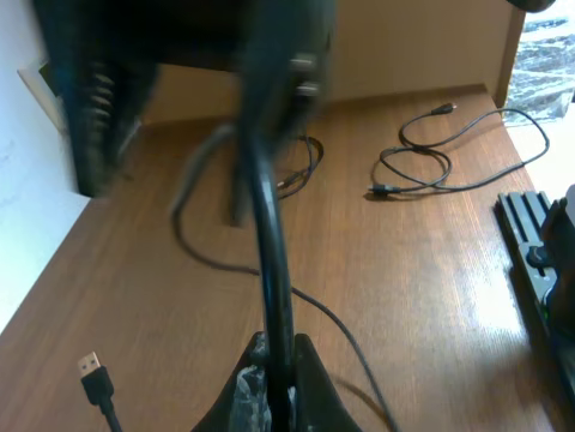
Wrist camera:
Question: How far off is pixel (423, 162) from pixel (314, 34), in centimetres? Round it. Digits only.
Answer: 59

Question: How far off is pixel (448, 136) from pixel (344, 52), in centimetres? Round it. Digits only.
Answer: 28

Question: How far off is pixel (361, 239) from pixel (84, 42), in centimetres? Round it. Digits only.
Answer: 49

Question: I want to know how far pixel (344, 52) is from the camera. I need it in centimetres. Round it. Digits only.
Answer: 80

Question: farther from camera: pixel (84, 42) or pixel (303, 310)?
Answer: pixel (303, 310)

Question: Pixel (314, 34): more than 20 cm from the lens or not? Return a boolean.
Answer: false

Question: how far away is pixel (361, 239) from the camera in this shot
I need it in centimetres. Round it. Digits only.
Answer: 58

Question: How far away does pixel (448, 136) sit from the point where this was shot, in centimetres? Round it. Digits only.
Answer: 71

